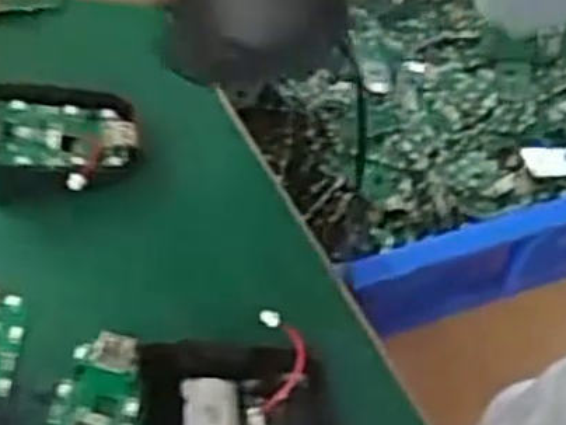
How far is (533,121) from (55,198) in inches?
19.80

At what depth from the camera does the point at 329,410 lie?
37.2cm

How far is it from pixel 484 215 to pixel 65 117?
0.414m

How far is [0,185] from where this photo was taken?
0.408 meters

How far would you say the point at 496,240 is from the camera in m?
0.695

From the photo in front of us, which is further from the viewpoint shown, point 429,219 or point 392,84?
point 392,84

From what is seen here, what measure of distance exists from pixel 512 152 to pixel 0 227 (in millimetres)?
486

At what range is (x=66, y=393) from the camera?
37.0cm

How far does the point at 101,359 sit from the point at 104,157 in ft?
0.277

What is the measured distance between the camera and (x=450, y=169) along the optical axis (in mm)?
767

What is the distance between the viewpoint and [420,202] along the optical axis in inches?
29.05

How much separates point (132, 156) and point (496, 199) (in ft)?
1.353

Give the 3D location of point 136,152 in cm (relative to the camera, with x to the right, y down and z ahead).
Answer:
(-6.2, -2.5, 41.0)

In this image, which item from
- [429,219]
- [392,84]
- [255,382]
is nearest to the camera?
[255,382]

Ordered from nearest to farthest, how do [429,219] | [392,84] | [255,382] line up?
[255,382] → [429,219] → [392,84]

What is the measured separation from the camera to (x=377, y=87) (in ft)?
2.679

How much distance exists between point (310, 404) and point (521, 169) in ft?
1.477

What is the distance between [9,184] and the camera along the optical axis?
0.409 m

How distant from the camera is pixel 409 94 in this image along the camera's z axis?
81.4cm

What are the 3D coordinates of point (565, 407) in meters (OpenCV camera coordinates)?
(0.142, 0.098, 0.491)

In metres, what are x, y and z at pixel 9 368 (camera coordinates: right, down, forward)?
(-0.104, 0.059, 0.373)

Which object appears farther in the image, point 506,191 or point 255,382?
point 506,191
